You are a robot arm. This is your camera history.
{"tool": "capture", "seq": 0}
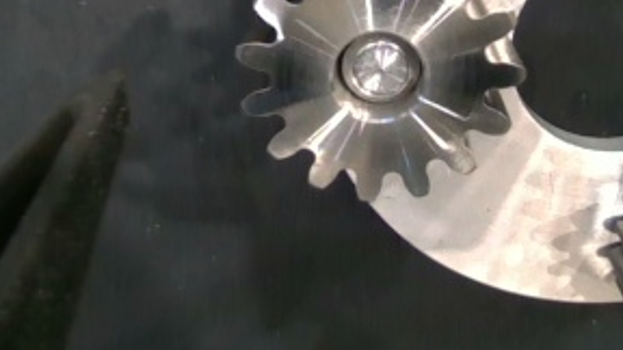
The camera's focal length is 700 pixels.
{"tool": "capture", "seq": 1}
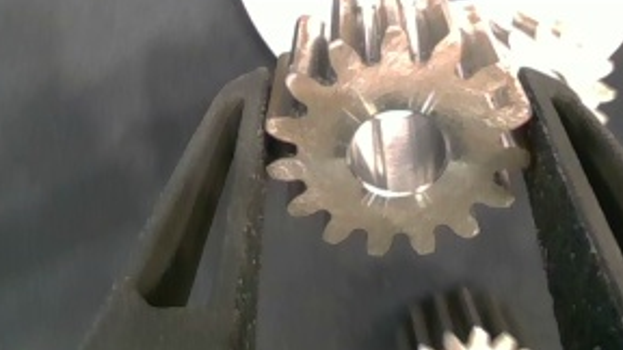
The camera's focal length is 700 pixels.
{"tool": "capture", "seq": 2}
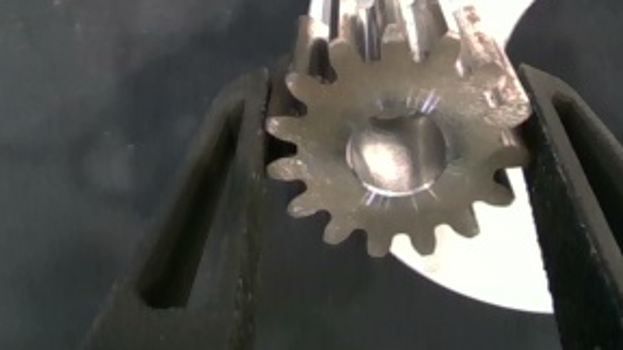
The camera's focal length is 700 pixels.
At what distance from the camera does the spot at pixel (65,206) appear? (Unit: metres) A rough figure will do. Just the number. 0.19
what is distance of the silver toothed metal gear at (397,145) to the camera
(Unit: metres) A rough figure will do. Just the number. 0.11
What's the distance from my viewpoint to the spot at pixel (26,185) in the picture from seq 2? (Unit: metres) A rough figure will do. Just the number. 0.18
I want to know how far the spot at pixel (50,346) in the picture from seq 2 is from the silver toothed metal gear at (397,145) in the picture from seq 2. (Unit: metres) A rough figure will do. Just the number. 0.14
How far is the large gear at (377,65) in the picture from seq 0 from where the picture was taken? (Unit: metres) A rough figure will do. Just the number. 0.12
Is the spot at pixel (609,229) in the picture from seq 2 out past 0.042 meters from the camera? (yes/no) yes
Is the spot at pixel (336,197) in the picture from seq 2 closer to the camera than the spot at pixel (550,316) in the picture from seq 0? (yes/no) yes
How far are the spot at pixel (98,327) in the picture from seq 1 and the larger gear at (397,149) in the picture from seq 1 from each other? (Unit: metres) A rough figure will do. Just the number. 0.05
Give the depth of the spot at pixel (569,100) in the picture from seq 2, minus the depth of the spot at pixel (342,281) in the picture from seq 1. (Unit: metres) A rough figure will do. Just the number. -0.16
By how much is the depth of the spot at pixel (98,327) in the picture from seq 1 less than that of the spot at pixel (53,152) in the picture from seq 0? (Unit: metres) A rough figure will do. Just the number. 0.03
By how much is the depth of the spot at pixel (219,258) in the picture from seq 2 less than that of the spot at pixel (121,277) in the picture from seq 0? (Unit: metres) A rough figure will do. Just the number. 0.11
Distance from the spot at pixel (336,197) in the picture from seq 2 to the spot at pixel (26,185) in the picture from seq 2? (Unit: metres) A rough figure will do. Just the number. 0.11
